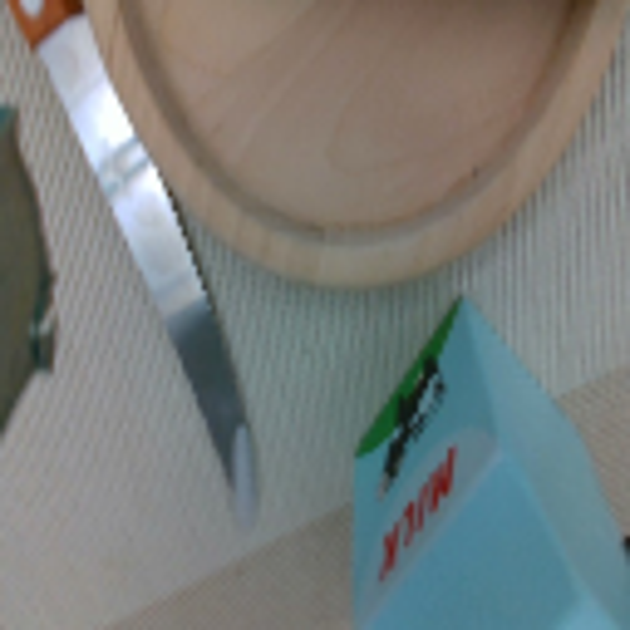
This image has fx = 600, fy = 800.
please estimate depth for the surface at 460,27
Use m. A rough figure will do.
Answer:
Looks like 0.14 m.
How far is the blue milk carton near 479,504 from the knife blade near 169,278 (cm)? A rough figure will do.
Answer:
Around 9 cm, point to point.
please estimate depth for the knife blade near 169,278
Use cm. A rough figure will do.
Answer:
The knife blade near 169,278 sits about 17 cm away.
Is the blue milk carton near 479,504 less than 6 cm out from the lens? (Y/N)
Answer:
N
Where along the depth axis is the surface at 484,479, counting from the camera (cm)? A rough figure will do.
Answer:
Depth: 12 cm.
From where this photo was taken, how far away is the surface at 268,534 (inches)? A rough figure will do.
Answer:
The camera is 7 in from the surface at 268,534.
